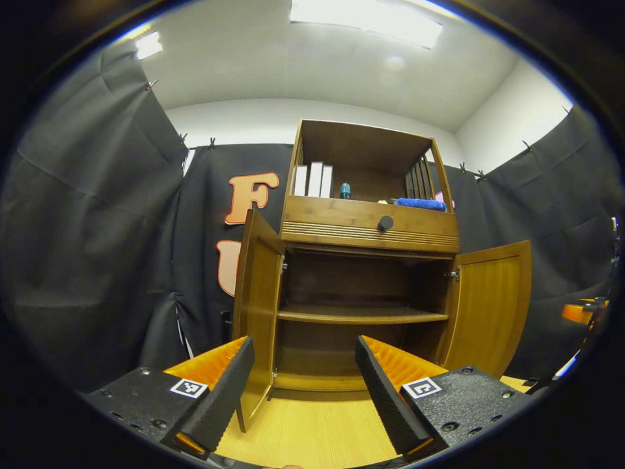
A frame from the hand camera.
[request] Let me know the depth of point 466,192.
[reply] 109.1cm
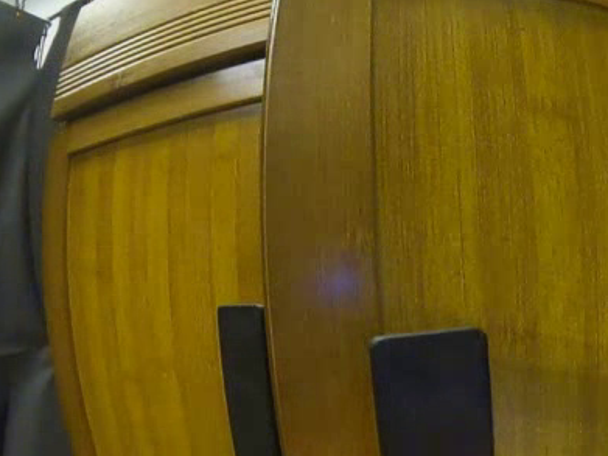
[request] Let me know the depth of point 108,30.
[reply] 43.2cm
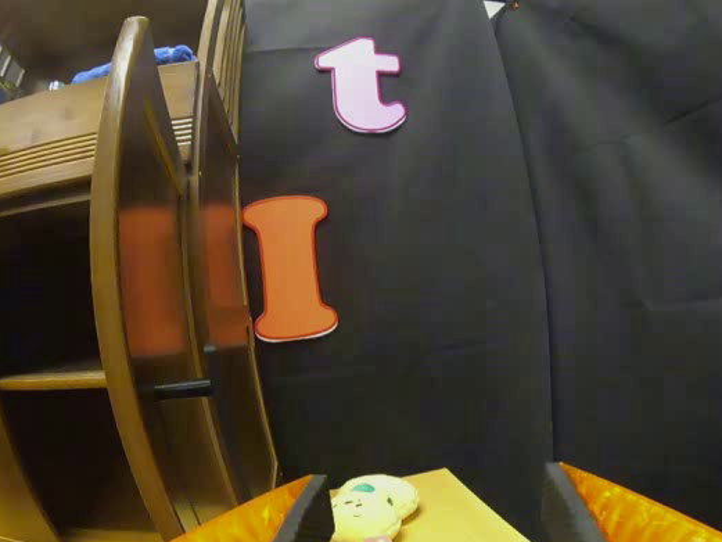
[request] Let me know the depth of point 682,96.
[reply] 62.3cm
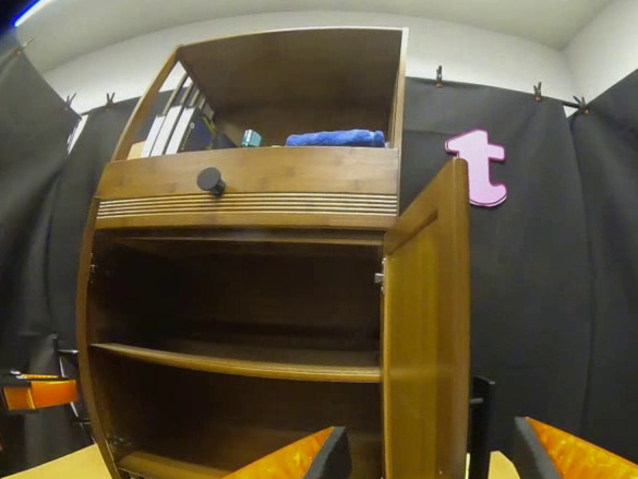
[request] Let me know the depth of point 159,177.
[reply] 60.9cm
